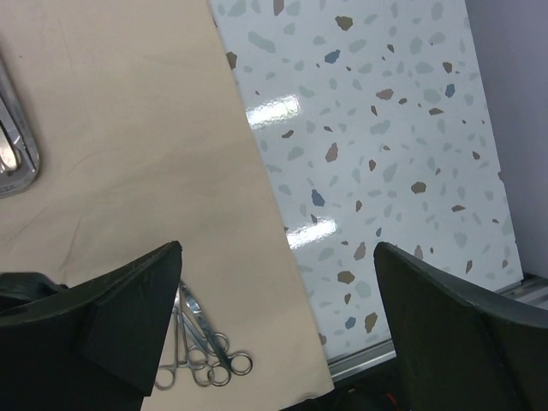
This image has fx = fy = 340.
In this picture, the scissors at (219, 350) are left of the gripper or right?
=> Left.
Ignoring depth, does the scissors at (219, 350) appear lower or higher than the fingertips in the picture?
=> Lower.
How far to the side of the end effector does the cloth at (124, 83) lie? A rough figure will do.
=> Left 155mm.
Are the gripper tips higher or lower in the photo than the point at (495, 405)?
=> Higher.
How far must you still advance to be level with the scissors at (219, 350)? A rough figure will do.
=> 39mm.
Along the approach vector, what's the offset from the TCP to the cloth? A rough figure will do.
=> 229mm.
